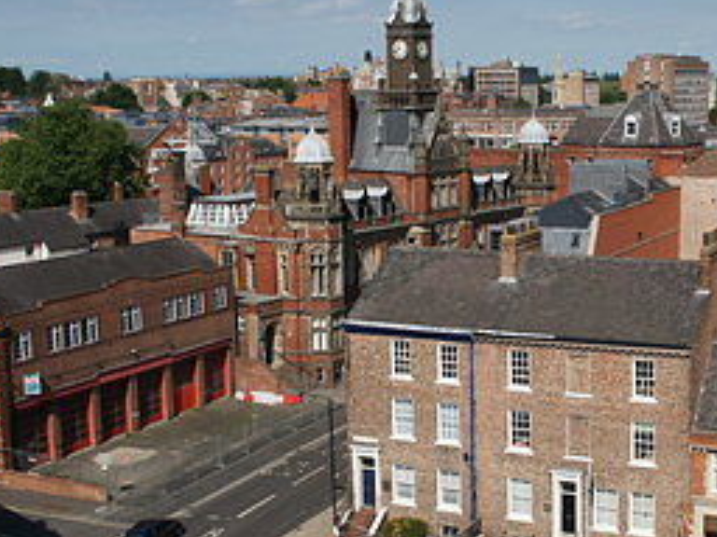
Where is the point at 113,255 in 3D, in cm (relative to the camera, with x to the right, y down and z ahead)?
(-1437, -71, 7504)

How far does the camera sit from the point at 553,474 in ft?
161

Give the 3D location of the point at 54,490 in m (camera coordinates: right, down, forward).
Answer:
(-14.79, 10.98, 62.24)

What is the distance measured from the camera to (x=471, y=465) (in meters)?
50.8

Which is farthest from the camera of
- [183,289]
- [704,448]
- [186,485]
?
[183,289]

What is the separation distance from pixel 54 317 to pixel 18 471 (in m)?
8.23

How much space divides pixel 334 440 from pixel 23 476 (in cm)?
1651

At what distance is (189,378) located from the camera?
77382mm

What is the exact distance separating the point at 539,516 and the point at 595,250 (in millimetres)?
27707

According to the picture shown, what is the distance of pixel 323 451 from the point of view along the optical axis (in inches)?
2661

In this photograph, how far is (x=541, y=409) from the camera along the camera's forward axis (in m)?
49.2

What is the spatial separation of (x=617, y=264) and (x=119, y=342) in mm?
32214

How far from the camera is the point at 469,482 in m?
51.0

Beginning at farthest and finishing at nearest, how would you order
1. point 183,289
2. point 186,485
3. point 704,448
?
point 183,289, point 186,485, point 704,448

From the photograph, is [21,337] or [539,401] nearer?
[539,401]

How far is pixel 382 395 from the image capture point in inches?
2085

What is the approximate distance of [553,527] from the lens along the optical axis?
162 feet

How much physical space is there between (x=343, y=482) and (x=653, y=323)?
68.3ft

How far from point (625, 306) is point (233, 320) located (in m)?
36.9

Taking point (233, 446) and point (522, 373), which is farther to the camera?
point (233, 446)

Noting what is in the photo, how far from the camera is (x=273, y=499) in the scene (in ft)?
197

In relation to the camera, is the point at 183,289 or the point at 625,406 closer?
the point at 625,406

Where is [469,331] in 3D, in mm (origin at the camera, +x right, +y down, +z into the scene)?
(4569, 2602, 50203)
